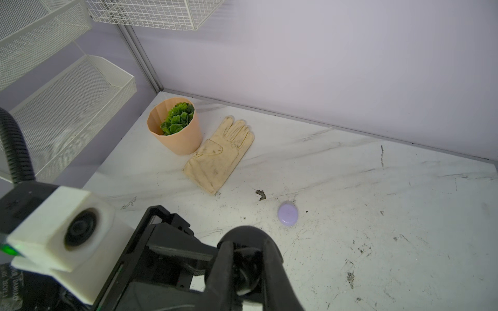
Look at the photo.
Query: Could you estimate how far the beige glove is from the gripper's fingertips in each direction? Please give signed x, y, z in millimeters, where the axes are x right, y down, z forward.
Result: [-107, -4, 436]
